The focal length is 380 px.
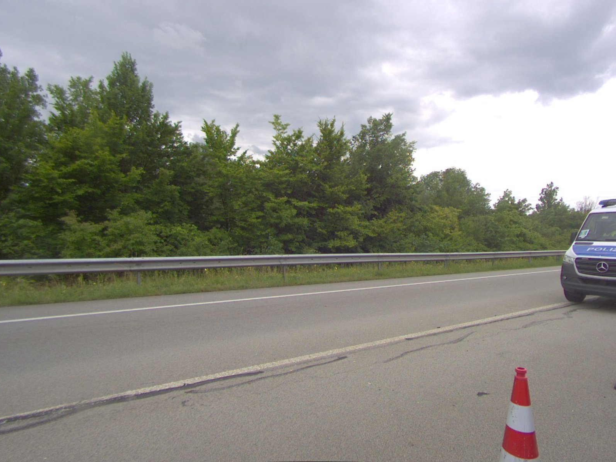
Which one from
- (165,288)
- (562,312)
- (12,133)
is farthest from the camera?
(12,133)

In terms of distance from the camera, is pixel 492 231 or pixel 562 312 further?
pixel 492 231

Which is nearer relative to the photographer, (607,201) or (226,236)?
(607,201)

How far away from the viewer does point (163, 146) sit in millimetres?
16635

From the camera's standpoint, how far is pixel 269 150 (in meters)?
19.6

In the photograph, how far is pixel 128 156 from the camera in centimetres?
1591

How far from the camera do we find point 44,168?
12.6m

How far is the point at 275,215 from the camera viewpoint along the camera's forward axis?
16721 millimetres

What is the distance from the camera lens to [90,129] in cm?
1359

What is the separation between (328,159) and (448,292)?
11526mm

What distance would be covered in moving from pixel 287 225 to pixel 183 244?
4.96 meters

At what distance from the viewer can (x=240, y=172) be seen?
53.3 feet

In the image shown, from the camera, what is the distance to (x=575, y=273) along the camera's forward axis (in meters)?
8.16

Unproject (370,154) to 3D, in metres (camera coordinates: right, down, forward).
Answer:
(3.93, -4.65, 23.85)

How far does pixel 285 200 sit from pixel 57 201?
981 cm

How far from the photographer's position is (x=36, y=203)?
1381cm

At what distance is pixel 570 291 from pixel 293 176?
12.0m

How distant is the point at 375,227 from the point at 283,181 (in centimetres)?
508

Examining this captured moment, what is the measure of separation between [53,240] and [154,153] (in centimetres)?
583

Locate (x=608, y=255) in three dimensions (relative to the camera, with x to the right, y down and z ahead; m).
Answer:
(6.21, 0.47, 7.67)

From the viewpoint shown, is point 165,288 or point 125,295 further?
point 165,288

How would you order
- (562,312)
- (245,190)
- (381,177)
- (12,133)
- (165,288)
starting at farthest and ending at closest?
(381,177), (245,190), (12,133), (165,288), (562,312)

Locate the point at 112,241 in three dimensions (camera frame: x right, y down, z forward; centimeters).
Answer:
(-590, 32, 1162)
